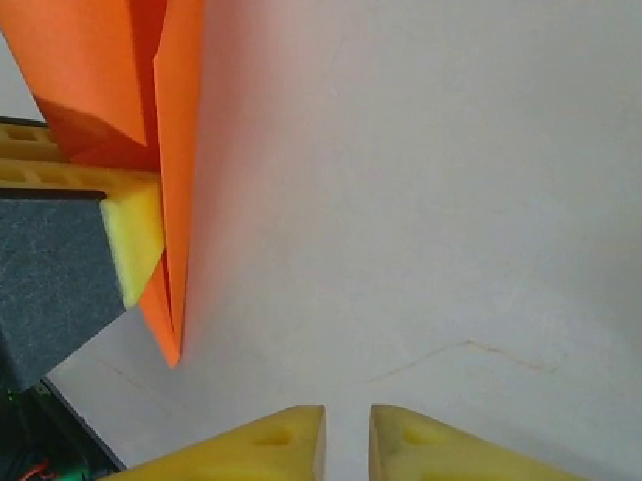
| pixel (281, 323) compared to pixel (216, 337), nearer | pixel (281, 323) |
| distance from camera to pixel (383, 44) | 13 cm |
| pixel (89, 312) range from camera | 16 cm |
| straight-line distance pixel (281, 323) to pixel (89, 312) | 5 cm |
| pixel (489, 435) distance to camera | 13 cm |
| deeper of pixel (514, 126) and pixel (239, 273) | pixel (239, 273) |
| Distance (pixel (239, 273), pixel (514, 126)) | 11 cm |
